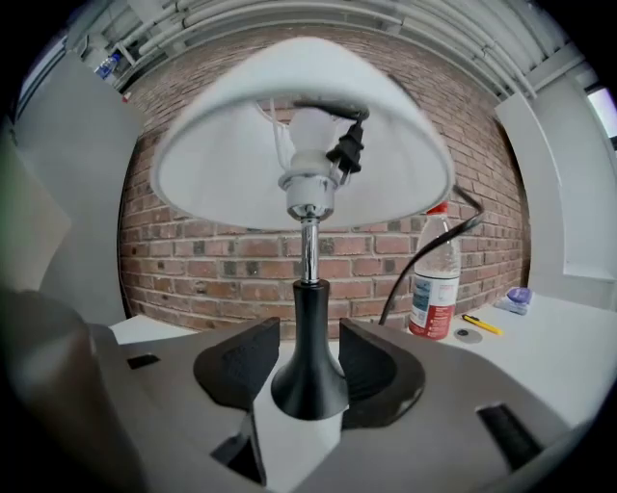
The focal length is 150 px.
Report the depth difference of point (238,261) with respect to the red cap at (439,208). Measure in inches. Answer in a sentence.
It's 8.1 inches deeper.
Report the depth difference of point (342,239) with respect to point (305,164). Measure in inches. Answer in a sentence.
It's 11.4 inches deeper.
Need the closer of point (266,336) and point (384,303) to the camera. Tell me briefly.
Should be point (266,336).
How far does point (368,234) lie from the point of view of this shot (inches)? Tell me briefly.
14.3 inches.
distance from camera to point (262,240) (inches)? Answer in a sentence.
It's 14.2 inches away.
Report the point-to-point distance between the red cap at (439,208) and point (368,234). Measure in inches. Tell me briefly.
Looks like 8.3 inches.
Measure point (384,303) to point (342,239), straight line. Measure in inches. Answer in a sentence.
I get 8.5 inches.
